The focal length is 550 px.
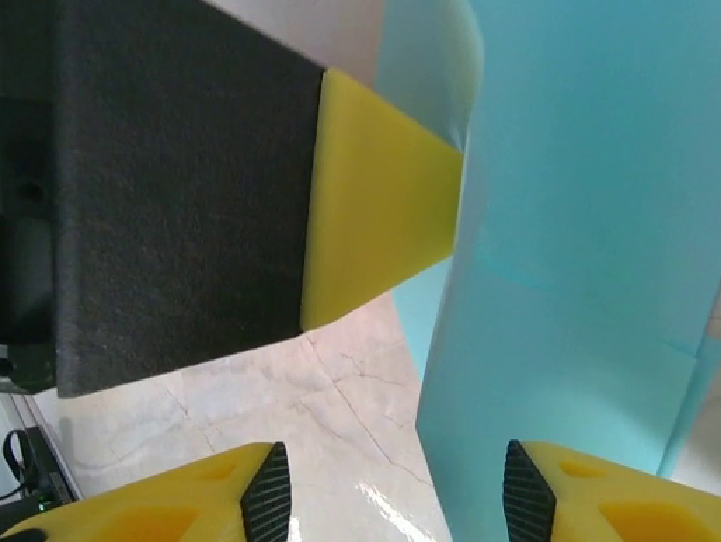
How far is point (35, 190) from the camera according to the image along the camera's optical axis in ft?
0.258

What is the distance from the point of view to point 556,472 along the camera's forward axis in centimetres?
7.6

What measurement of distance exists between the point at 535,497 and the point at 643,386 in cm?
4.0

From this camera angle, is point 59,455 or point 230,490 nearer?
point 230,490

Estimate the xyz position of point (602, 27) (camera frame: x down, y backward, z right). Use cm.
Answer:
(-4.6, -10.1, 4.6)

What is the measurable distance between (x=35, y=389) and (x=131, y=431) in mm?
255

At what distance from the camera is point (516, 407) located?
122 mm

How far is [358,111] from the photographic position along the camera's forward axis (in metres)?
0.073

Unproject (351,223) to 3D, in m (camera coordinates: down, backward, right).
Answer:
(-0.007, -0.077, -0.001)

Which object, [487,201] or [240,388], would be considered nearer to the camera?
[487,201]

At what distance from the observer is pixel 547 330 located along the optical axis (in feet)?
0.377

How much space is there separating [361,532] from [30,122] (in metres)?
0.144

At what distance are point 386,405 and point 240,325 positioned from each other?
0.286 ft

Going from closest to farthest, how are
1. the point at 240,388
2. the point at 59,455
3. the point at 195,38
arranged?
the point at 195,38, the point at 240,388, the point at 59,455

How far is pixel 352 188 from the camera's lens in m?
0.075

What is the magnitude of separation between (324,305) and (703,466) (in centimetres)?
7.4

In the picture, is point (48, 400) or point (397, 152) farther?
point (48, 400)

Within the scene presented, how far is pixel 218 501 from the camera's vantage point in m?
0.071

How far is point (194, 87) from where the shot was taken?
0.226 ft

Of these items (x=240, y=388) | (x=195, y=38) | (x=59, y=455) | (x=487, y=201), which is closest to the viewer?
(x=195, y=38)

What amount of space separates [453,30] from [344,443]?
121 mm

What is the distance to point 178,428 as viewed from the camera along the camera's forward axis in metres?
0.264

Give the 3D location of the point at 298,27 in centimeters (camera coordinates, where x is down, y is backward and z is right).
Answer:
(-7.6, -17.0, -1.9)
